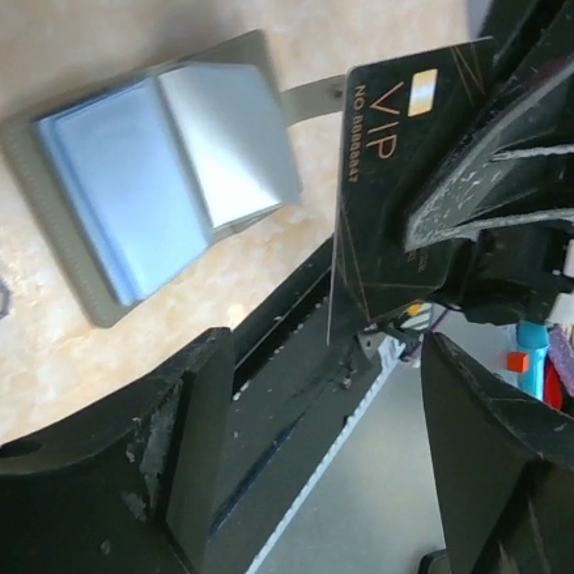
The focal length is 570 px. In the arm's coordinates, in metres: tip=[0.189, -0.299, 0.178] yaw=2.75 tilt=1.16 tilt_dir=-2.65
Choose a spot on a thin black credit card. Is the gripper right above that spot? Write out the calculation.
Thin black credit card: at (416, 96)
Going straight down, the gripper lands at: (12, 300)
Offset right in the image ≈ 0.015 m
Offset up in the image ≈ 0.066 m
Image right, in the arm's axes = (cos(yaw), sin(yaw)) = (cos(2.75), sin(2.75)) = (-0.924, 0.382)
Image up, in the arm's axes = (-sin(yaw), cos(yaw)) = (-0.382, -0.924)
Move = offset right × image right + offset up × image up = 0.015 × (-0.924, 0.382) + 0.066 × (-0.382, -0.924) = (-0.039, -0.055) m
Goal = tip + move = (0.189, -0.299) + (-0.039, -0.055) = (0.150, -0.354) m
Length of the move = √((-0.039)² + (-0.055)²) = 0.067 m
Lined up (within 0.02 m)? 0.067 ≥ 0.02, so no
